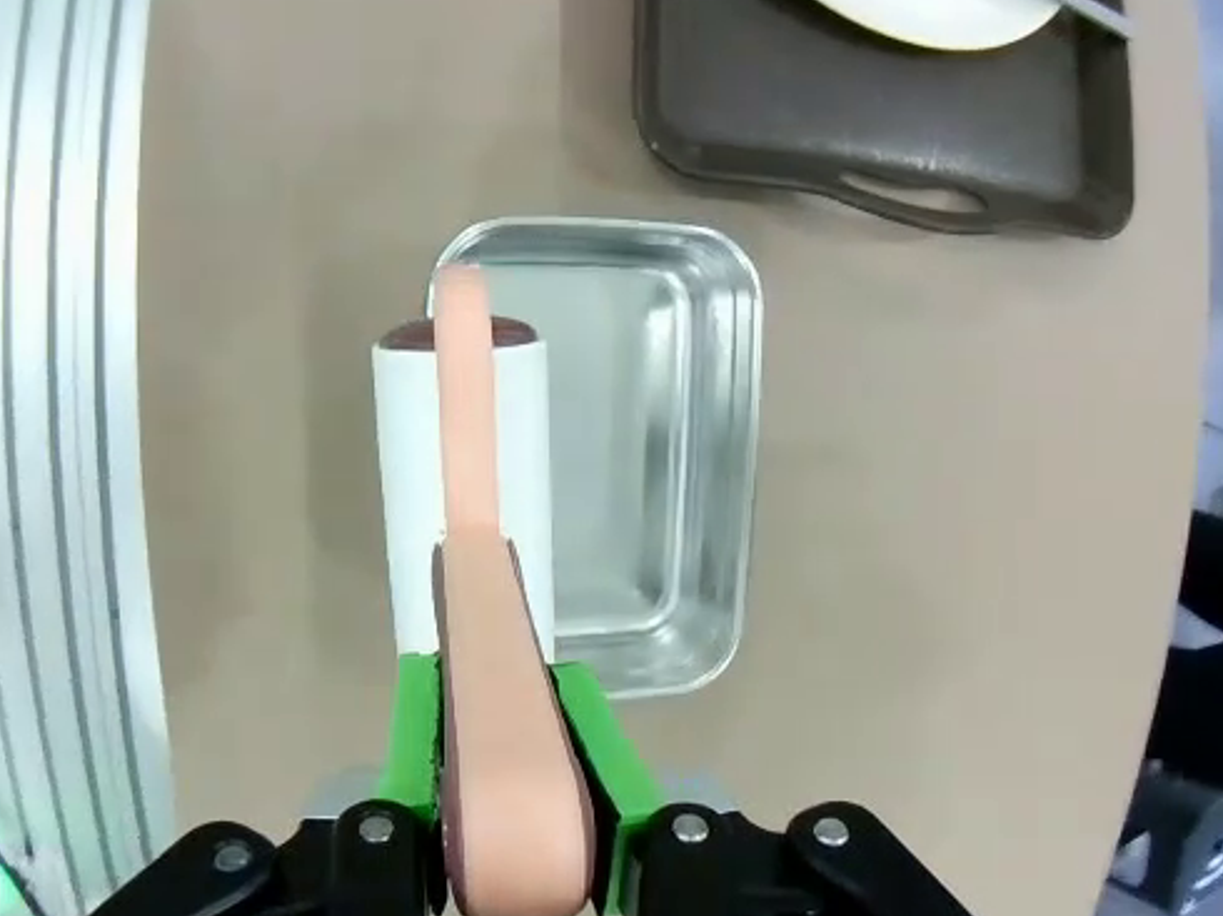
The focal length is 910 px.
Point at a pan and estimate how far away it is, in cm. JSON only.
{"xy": [657, 455], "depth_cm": 38.7}
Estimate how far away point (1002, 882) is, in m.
0.494
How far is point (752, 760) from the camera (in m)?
0.435
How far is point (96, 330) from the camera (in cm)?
47.9
